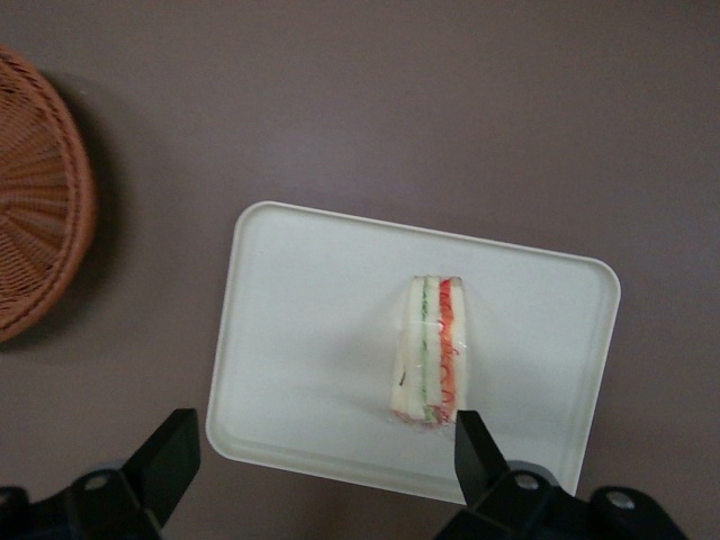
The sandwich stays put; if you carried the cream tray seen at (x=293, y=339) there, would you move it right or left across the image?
Right.
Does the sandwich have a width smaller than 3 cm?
No.
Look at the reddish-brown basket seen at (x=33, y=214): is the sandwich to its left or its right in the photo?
Right.
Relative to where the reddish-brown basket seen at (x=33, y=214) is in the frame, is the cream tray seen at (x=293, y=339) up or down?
Down.
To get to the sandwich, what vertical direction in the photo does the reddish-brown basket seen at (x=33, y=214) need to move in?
Down.
